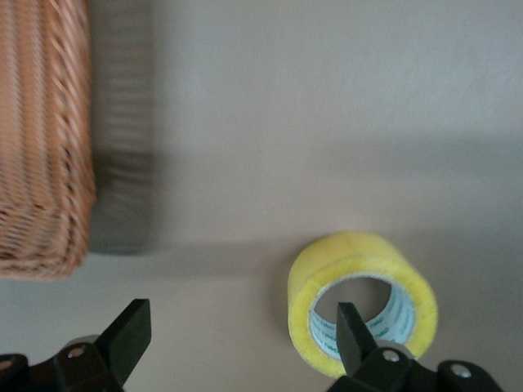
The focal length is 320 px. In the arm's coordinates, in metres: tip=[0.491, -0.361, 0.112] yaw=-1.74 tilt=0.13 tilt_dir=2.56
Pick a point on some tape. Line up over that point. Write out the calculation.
Tape: at (338, 257)
Spot straight below the gripper: (258, 244)
Offset right in the picture ≈ 0.061 m
Offset up in the picture ≈ 0.002 m
Picture right, in the arm's axes = (cos(yaw), sin(yaw)) = (cos(-1.74), sin(-1.74)) = (-0.168, -0.986)
Picture up, in the arm's axes = (-sin(yaw), cos(yaw)) = (0.986, -0.168)
Move = offset right × picture right + offset up × picture up = 0.061 × (-0.168, -0.986) + 0.002 × (0.986, -0.168) = (-0.008, -0.060) m
Goal = tip + move = (0.491, -0.361) + (-0.008, -0.060) = (0.483, -0.421) m
Distance to move = √((-0.008)² + (-0.060)²) = 0.061 m
Lined up already (within 0.02 m)? 0.061 ≥ 0.02, so no
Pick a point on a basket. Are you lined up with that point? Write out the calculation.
Basket: at (46, 165)
Spot straight below the gripper: (258, 244)
Offset right in the picture ≈ -0.176 m
Offset up in the picture ≈ 0.072 m
Picture right, in the arm's axes = (cos(yaw), sin(yaw)) = (cos(-1.74), sin(-1.74)) = (-0.168, -0.986)
Picture up, in the arm's axes = (-sin(yaw), cos(yaw)) = (0.986, -0.168)
Move = offset right × picture right + offset up × picture up = -0.176 × (-0.168, -0.986) + 0.072 × (0.986, -0.168) = (0.101, 0.161) m
Goal = tip + move = (0.491, -0.361) + (0.101, 0.161) = (0.592, -0.200) m
Distance to move = √(0.101² + 0.161²) = 0.190 m
Lined up (within 0.02 m)? 0.190 ≥ 0.02, so no
